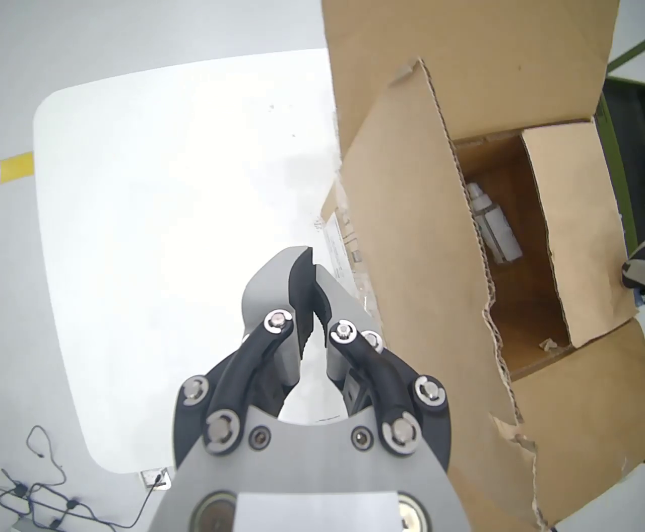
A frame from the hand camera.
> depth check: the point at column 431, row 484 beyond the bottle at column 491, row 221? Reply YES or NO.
NO
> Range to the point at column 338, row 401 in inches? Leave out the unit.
14.4
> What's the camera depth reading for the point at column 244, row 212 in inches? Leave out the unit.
14.0
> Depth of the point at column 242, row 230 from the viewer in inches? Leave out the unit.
14.0
